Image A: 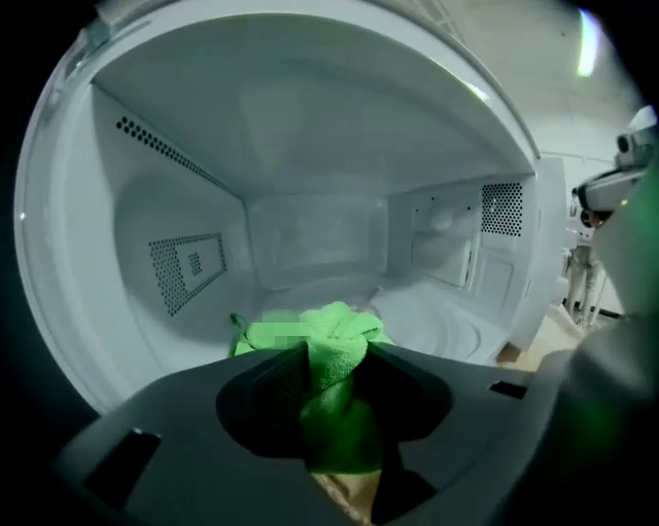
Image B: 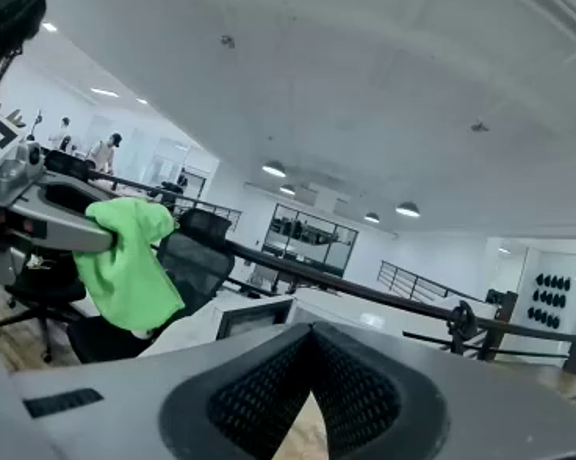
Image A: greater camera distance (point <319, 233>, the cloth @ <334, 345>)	Point <319, 233>
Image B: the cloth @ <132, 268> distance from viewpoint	20 cm
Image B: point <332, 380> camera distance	9 cm
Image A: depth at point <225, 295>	18 cm
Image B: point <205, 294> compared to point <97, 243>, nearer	Point <97, 243>
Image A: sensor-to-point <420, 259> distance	24 cm
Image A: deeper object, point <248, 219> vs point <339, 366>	Point <248, 219>
